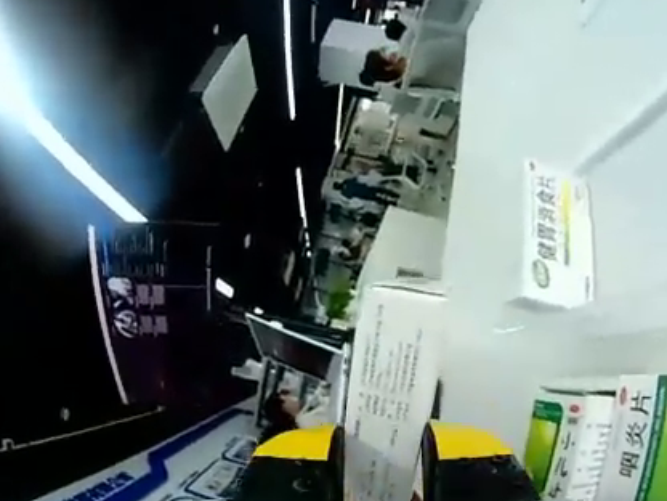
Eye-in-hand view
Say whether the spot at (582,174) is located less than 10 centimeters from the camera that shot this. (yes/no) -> No
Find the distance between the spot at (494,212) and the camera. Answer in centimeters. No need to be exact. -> 37
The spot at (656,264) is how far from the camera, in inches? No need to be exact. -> 5
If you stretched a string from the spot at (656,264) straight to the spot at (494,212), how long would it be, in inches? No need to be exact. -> 10
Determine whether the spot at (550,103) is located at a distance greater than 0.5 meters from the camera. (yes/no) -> No
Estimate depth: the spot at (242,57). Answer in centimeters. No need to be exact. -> 309
